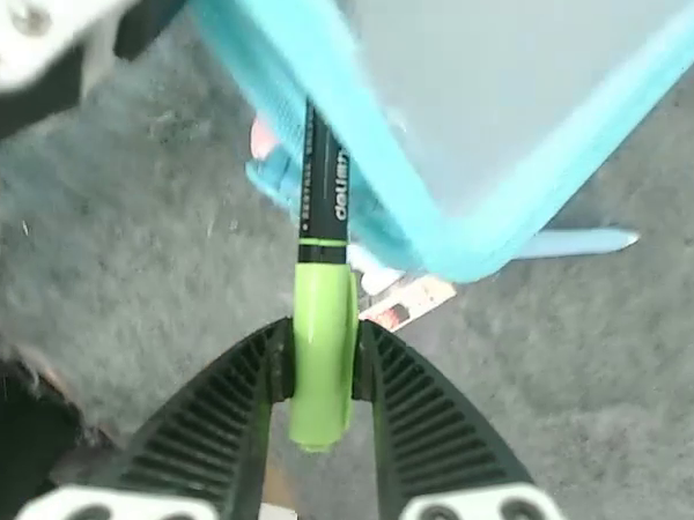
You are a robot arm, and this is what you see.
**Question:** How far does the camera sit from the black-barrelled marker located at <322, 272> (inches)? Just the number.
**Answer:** 5.1

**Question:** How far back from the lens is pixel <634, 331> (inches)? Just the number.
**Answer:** 10.0

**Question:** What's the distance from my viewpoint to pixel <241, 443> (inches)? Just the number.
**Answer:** 3.6

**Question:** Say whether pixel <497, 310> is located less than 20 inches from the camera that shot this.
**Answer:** Yes

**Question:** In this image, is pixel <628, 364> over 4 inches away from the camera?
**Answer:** Yes

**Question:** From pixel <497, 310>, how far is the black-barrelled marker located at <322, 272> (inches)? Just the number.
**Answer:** 5.8

